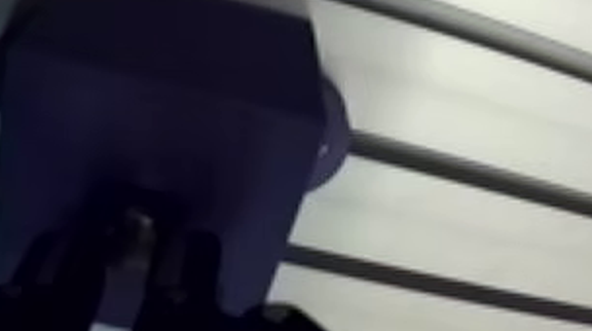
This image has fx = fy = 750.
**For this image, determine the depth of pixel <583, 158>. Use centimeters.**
26 cm

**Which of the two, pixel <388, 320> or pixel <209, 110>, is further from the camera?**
pixel <388, 320>

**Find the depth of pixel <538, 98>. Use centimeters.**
25 cm

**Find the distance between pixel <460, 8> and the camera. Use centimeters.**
23 cm

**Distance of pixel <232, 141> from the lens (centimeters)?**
17 cm

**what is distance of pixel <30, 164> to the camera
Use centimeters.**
17 cm

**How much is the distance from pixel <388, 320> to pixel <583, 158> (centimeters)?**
10 cm

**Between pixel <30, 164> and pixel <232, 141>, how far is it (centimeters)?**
5 cm

